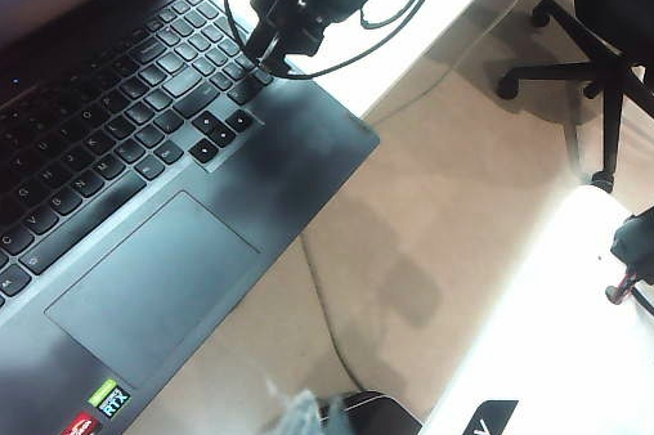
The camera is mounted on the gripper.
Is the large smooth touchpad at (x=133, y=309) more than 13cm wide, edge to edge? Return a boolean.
false
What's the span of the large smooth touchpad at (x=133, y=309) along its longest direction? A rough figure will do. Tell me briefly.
Around 12cm, longest side.
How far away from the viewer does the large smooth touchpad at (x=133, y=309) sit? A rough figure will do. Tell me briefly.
Somewhere near 38cm.
